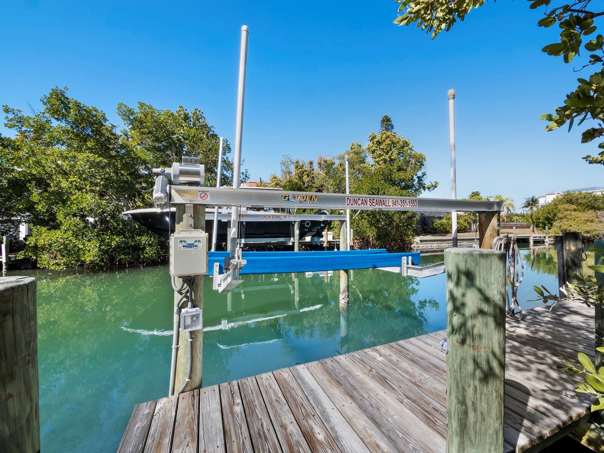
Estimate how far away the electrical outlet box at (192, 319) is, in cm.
186.0
